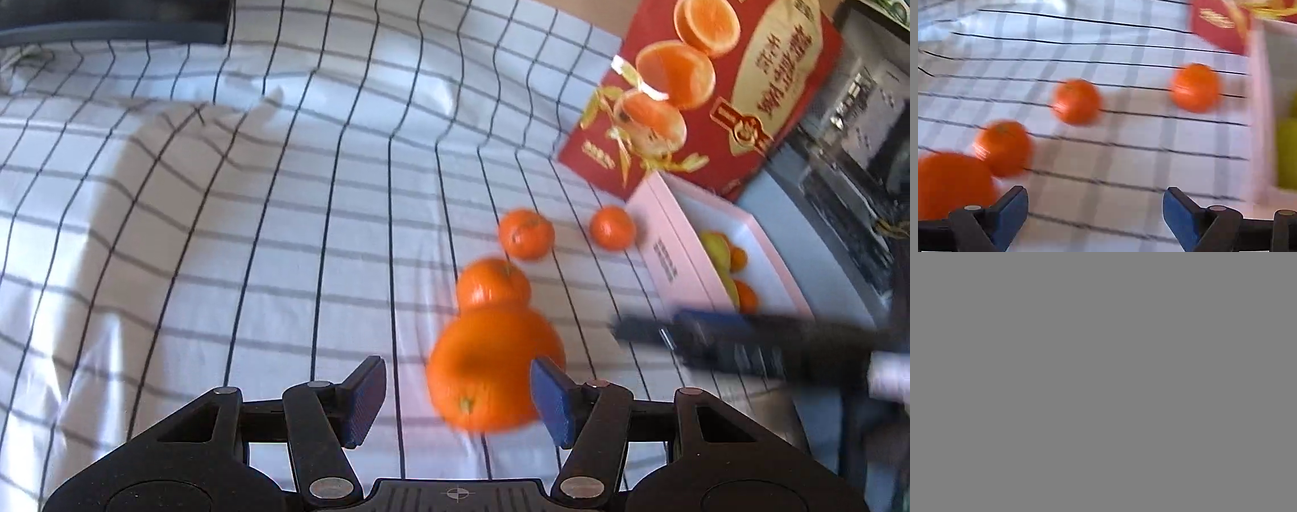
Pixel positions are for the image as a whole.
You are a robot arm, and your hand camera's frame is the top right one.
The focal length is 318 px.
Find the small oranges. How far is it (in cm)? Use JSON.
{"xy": [1004, 146], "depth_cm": 23.6}
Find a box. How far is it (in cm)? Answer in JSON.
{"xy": [1262, 129], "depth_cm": 17.9}
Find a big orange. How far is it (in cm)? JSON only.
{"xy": [943, 184], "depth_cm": 18.8}
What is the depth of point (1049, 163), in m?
0.26
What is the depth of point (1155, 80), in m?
0.32
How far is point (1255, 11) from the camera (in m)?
0.28
